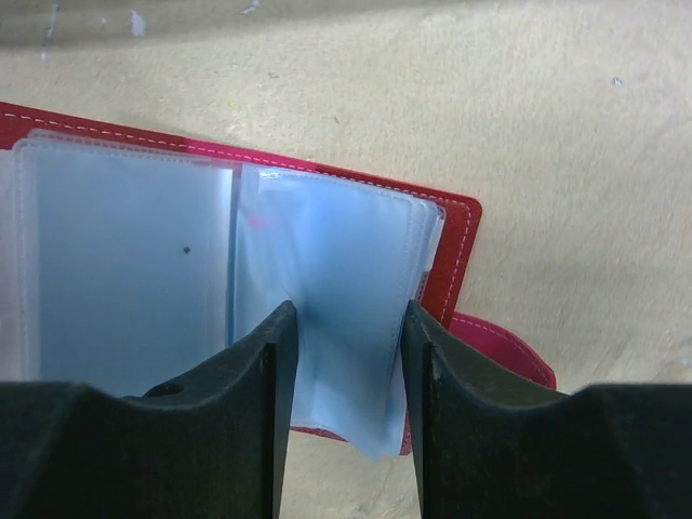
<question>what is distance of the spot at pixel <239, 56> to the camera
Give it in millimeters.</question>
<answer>The depth is 135 mm.</answer>
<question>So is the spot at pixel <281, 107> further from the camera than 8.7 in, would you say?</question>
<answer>no</answer>
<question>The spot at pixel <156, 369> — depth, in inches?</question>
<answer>The camera is 6.4 in from the spot at pixel <156, 369>.</answer>
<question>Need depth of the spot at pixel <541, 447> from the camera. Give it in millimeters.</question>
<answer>Approximately 50 mm.</answer>
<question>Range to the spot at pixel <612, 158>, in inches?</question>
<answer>The depth is 5.5 in.</answer>
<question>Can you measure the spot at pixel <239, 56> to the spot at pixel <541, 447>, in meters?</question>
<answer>It's about 0.136 m.</answer>
